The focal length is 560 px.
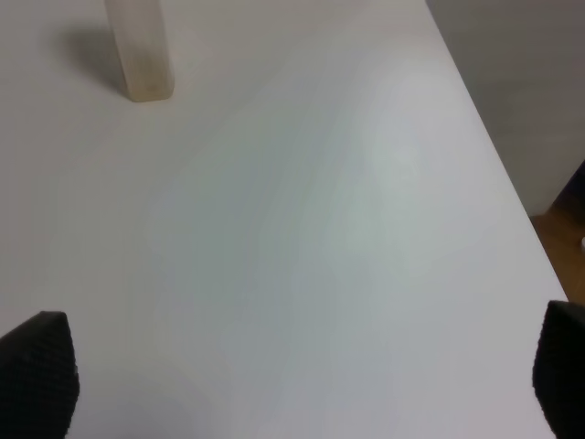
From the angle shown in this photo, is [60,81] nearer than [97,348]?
No

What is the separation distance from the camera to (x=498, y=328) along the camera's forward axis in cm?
37.1

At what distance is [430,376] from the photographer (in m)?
0.34

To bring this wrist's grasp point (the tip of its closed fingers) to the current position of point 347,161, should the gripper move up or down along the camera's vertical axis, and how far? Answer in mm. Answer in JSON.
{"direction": "up", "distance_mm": 79}

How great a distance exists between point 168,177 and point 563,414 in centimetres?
36.7

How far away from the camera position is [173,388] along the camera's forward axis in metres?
0.33

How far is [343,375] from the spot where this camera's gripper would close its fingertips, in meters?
0.23

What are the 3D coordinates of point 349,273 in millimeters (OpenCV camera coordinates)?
(39, 38, 391)

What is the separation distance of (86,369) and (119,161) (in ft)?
0.58

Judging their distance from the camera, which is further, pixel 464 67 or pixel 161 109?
pixel 464 67

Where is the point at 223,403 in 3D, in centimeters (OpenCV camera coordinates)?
(-4.1, 10.6, 32.5)

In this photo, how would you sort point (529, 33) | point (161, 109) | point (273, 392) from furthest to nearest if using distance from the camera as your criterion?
1. point (529, 33)
2. point (161, 109)
3. point (273, 392)

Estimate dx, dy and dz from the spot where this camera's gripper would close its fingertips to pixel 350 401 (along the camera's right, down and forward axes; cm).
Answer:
(3.1, 7.7, 21.0)

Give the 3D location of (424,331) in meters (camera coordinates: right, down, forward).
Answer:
(0.085, 0.073, 0.365)

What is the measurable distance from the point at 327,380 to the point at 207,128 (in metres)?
0.24

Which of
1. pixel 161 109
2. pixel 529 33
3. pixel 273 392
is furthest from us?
pixel 529 33

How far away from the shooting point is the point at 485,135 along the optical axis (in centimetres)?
50.2

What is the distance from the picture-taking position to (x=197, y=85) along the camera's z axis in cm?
51.5

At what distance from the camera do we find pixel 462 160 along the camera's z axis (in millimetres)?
477

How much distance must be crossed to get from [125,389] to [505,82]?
90.4 cm

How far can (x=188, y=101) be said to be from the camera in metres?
0.50

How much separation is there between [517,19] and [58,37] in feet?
2.31

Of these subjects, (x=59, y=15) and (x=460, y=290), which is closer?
(x=460, y=290)

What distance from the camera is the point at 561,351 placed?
11.2 cm

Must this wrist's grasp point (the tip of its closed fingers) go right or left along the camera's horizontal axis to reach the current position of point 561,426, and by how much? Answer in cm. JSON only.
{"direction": "right", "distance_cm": 5.1}

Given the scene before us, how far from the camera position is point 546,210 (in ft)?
4.62

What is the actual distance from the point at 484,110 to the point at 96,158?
81.9 cm
